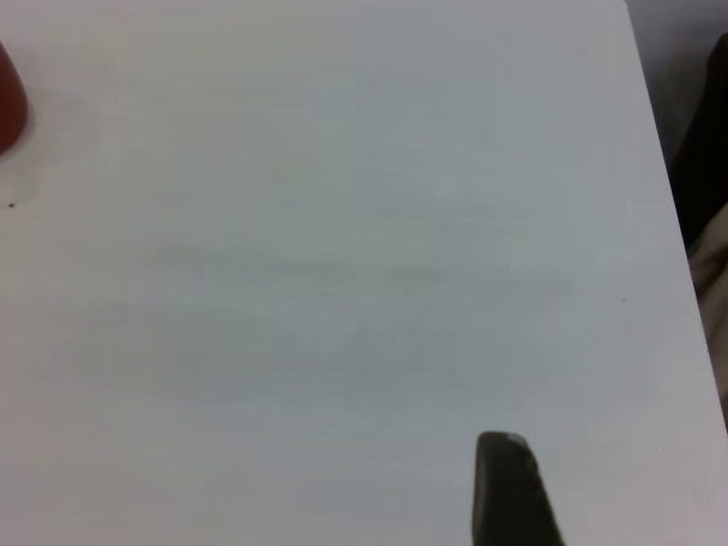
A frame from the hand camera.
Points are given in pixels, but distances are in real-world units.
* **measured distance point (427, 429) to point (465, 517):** 6.0 cm
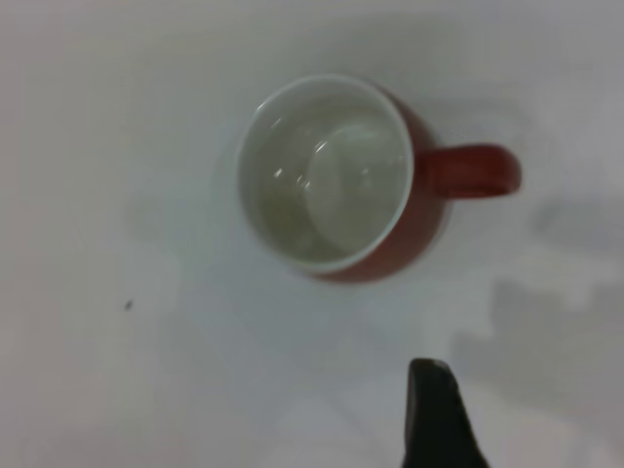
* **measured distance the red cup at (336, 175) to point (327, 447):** 14.5 cm
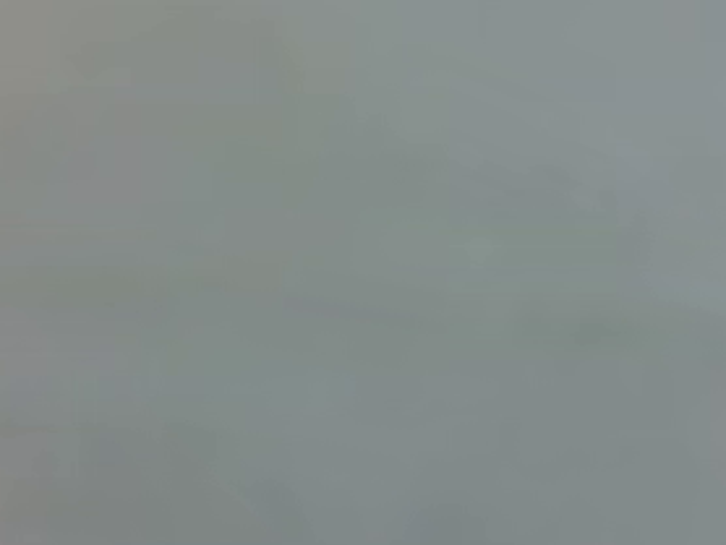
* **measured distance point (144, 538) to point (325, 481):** 5.9 cm
